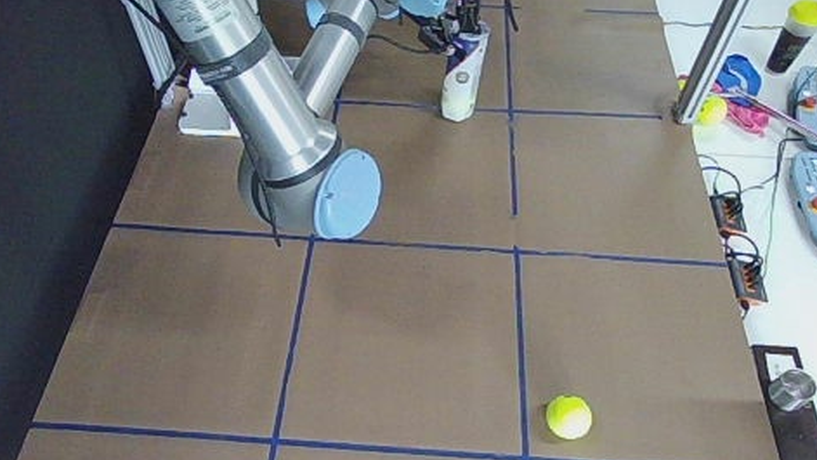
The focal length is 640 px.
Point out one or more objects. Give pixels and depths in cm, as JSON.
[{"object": "pink cloth", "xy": [753, 118], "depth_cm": 157.4}, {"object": "small metal cup", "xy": [793, 389], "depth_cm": 108.5}, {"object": "metal reacher grabber stick", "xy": [793, 124], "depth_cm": 155.9}, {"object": "spare tennis ball on desk", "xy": [713, 111], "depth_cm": 155.1}, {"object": "dark bottle yellow lid", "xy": [805, 16], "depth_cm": 156.4}, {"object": "blue cloth", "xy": [738, 72], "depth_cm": 168.7}]
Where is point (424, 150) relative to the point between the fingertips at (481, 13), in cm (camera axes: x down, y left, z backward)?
23.6, 10.4, -15.9
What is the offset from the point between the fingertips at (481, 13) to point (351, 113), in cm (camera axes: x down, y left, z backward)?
14.2, 26.7, -22.2
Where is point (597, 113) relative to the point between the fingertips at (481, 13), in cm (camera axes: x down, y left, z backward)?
14.2, -29.5, -22.5
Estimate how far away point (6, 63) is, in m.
1.012
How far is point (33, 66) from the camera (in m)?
1.097
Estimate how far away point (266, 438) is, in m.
1.028
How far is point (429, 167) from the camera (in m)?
1.363
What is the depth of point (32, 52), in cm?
108.6
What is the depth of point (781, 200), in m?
1.450
